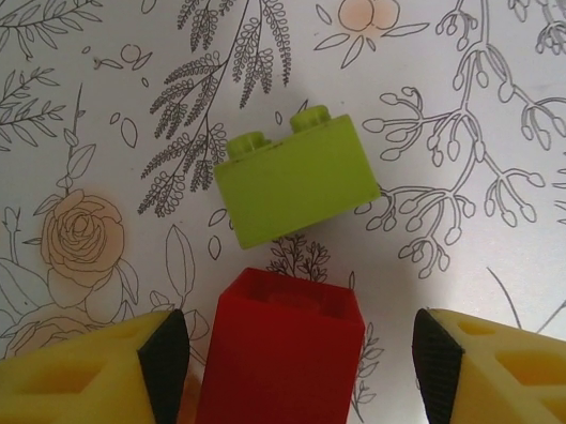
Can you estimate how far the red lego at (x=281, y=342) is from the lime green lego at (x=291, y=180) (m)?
0.034 metres
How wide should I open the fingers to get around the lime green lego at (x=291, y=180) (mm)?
Roughly 19 millimetres.
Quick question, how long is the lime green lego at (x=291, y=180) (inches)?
I'd put the lime green lego at (x=291, y=180) at 1.2 inches.
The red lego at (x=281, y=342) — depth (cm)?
8.8 centimetres.
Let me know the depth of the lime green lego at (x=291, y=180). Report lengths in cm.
About 8.8 centimetres from the camera.
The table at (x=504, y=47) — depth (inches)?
Its depth is about 4.6 inches.
